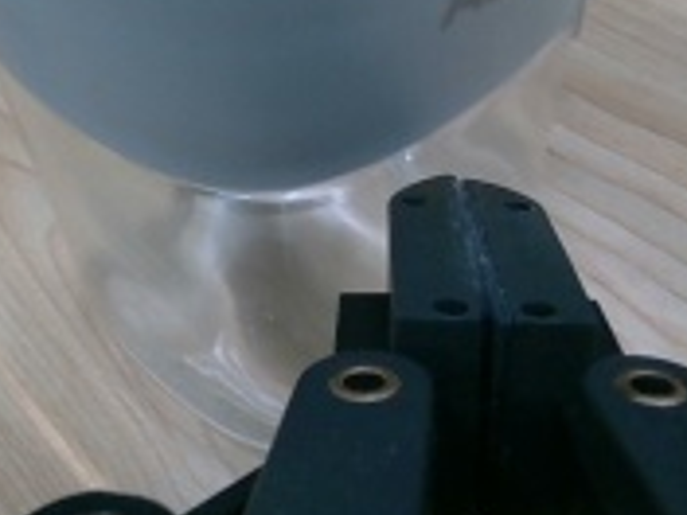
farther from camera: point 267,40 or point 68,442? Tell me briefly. Point 68,442 is more distant.
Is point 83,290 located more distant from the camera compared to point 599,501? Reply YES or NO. YES
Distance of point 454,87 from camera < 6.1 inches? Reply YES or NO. YES
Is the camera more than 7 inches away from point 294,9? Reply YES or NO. NO
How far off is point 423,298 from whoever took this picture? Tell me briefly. Around 3 inches.
